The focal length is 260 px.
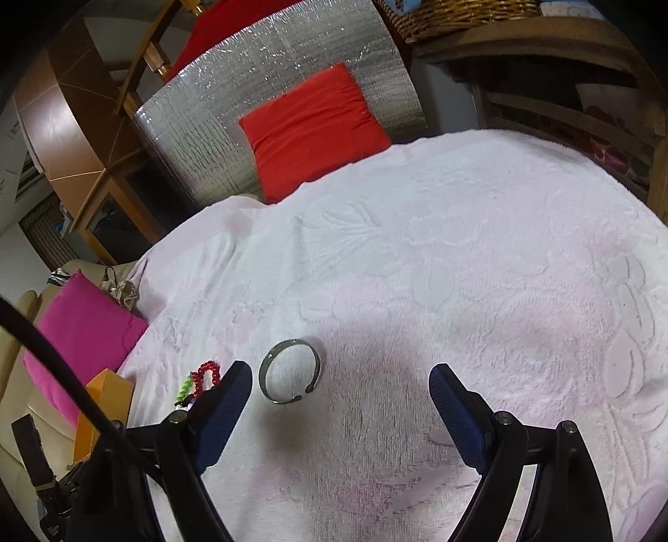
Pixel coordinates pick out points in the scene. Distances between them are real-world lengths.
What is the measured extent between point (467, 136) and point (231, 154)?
81.3cm

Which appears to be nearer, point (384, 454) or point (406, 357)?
point (384, 454)

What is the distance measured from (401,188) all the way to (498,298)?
241mm

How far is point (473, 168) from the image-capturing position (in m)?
0.315

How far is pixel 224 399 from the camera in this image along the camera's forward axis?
0.271ft

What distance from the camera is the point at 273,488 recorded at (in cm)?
14.9

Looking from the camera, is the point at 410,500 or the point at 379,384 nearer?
the point at 410,500

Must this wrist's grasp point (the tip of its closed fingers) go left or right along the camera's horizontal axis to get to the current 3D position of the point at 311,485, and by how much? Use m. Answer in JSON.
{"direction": "left", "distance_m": 0.020}

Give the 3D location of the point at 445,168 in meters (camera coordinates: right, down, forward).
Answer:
(0.170, -0.198, 0.347)

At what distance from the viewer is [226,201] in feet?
1.982

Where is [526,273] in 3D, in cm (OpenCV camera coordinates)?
(16.4, -1.7, 17.9)

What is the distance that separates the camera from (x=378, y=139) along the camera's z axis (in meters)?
0.614

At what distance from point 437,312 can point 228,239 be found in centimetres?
45.0

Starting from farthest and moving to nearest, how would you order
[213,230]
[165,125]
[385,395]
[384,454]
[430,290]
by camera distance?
[165,125], [213,230], [430,290], [385,395], [384,454]

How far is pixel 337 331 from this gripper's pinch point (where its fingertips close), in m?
0.096

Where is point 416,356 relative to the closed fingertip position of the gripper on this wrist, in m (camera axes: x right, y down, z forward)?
(0.057, 0.011, 0.050)

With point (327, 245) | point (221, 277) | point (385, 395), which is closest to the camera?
point (385, 395)

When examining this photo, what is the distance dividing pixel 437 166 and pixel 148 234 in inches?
38.64

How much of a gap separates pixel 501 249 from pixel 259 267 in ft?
1.073

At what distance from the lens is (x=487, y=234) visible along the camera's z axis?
0.737 feet

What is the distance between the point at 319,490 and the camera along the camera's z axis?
0.138 meters

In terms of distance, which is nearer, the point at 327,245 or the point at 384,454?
the point at 384,454

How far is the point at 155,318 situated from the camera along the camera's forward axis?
53.5 centimetres

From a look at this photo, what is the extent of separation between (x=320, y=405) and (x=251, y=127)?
86.4cm

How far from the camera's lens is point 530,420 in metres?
0.111

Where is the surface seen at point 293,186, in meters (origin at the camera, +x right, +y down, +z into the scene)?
(-0.121, -0.292, 0.653)

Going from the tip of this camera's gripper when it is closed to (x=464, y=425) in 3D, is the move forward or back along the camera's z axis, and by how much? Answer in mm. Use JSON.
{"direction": "back", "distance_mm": 57}
